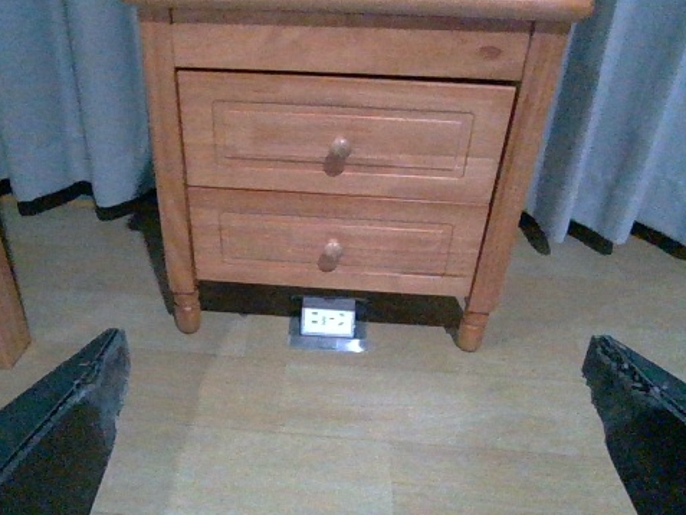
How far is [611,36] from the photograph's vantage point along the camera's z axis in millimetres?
820

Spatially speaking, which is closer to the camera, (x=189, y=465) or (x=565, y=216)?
(x=189, y=465)

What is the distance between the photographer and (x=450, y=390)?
79.5 cm

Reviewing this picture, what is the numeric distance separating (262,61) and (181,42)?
8.5 centimetres

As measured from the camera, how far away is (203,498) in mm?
634

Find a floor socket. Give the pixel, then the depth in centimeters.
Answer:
(328,318), 84.7 centimeters

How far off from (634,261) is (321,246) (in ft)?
2.189

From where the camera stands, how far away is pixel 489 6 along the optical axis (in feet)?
1.754

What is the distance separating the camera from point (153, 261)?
0.989 meters

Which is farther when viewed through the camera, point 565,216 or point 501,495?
point 565,216

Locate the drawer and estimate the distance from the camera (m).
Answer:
(345,135), 0.635 m

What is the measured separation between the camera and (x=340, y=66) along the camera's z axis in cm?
58.3

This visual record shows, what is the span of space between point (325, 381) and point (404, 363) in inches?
4.70

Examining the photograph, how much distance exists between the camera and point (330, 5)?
530 mm

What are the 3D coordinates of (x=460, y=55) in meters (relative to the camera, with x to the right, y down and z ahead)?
(0.118, -0.203, 0.577)

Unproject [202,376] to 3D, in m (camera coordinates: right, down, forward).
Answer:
(-0.194, 0.163, 0.786)

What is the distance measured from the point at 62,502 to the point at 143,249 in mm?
995

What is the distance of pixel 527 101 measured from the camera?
60.0 centimetres

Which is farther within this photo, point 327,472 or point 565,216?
point 565,216
